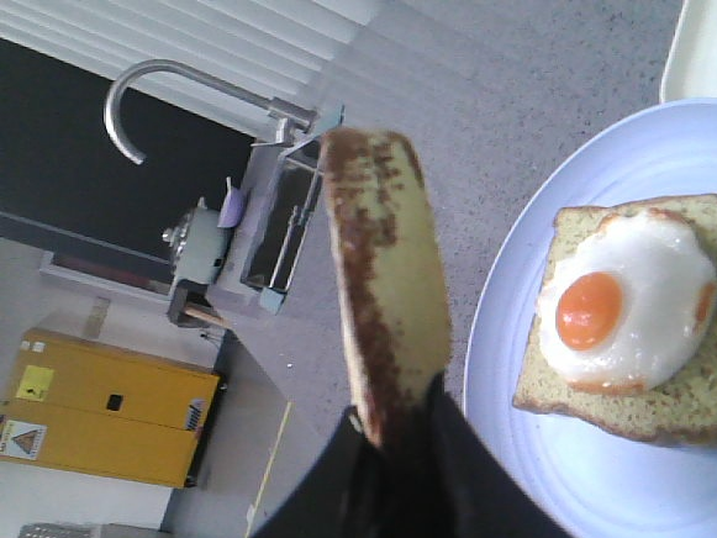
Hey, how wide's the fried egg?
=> 88 mm
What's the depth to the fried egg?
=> 263 mm
